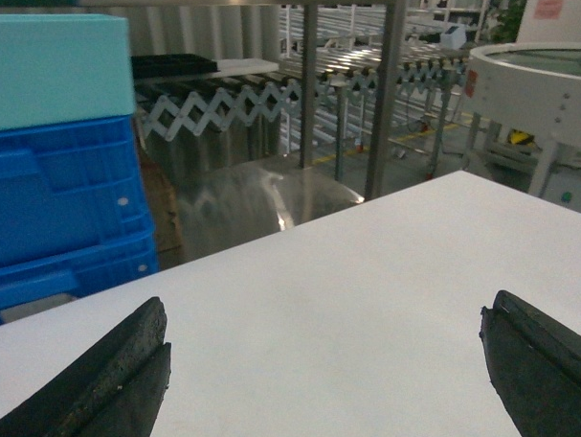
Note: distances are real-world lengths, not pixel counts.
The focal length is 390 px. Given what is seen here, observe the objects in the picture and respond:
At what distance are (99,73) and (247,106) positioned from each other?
113.5 centimetres

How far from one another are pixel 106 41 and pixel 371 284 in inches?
16.98

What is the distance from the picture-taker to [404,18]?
952mm

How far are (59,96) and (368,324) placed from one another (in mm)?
430

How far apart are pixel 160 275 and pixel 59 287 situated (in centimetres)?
12.3

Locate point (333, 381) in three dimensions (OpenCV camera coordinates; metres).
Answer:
(0.044, 0.167, 0.392)

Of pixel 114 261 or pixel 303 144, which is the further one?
pixel 303 144

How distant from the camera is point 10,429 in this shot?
65mm

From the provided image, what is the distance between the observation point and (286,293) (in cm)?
51.4

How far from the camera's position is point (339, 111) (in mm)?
1788

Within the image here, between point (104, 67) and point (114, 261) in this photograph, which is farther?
point (114, 261)

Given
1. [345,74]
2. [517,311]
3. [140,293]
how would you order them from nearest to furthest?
[517,311]
[140,293]
[345,74]

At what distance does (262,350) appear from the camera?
0.429 metres

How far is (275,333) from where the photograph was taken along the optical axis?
0.450 m

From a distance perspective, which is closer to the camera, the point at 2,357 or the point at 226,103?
the point at 2,357

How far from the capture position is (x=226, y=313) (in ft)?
1.564

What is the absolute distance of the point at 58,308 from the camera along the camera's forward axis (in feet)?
1.589

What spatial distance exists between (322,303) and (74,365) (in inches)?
17.15

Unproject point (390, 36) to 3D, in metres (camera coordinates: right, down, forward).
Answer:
(0.254, -0.463, 0.994)

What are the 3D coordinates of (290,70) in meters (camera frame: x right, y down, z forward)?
(0.000, -0.648, 1.712)

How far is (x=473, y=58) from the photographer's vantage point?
1813 mm

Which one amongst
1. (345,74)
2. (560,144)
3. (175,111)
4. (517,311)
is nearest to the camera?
(517,311)
